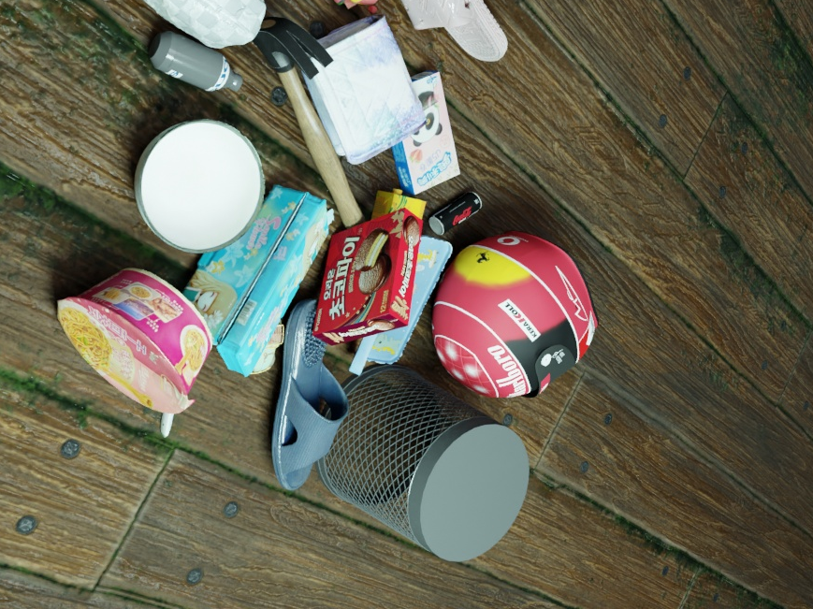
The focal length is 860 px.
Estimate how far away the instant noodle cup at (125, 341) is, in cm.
96.4
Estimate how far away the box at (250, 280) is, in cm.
106.1
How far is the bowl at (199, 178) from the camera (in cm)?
100.2
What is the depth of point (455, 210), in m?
1.25
